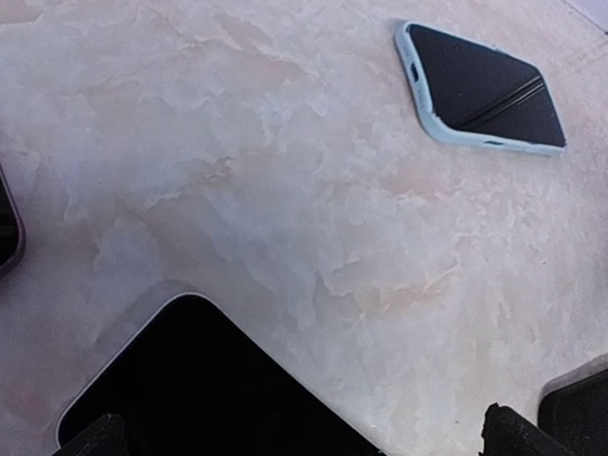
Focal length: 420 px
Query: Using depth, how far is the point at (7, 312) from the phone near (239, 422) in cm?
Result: Around 8.4 centimeters.
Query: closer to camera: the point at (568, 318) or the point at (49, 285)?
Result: The point at (49, 285) is nearer.
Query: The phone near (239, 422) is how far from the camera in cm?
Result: The camera is 12.9 centimeters from the phone near (239, 422).
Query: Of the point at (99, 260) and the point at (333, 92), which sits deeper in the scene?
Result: The point at (333, 92) is further away.
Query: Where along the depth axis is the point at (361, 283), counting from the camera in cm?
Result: Looks like 16.9 centimeters.
